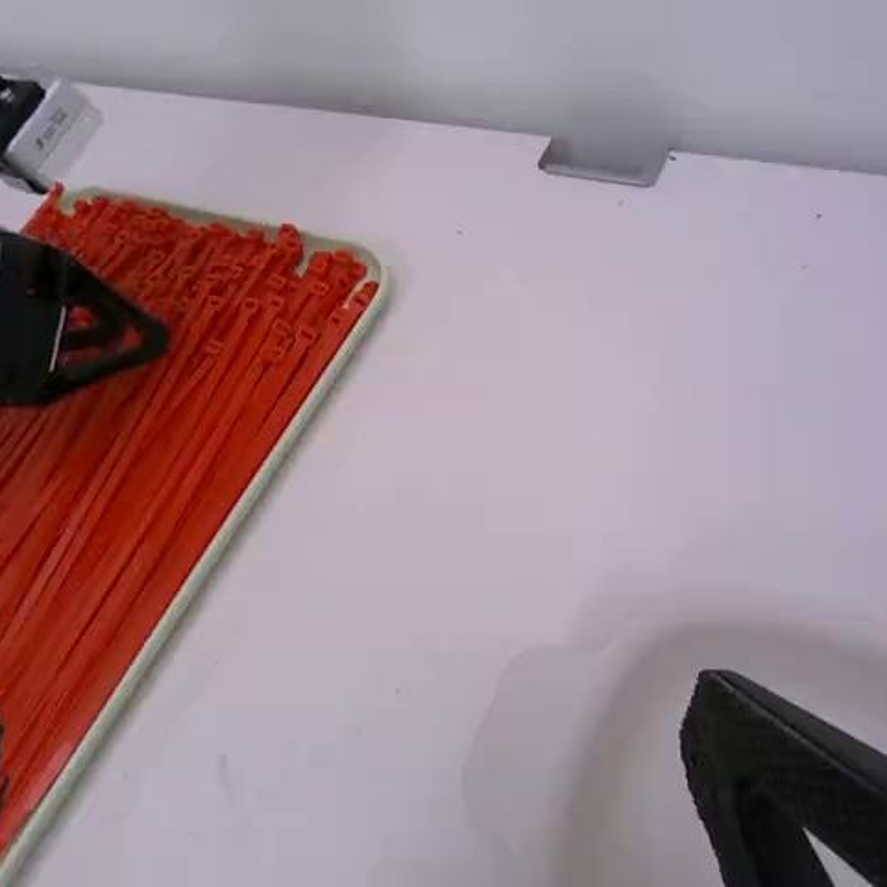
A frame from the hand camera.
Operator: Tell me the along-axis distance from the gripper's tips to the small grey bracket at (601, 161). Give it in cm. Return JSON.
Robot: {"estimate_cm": 36.6}
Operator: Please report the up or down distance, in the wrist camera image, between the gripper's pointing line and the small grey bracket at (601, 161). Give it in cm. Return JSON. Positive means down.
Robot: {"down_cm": -4.3}
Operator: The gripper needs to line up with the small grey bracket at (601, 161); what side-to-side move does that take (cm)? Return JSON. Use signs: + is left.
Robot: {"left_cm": -14.5}
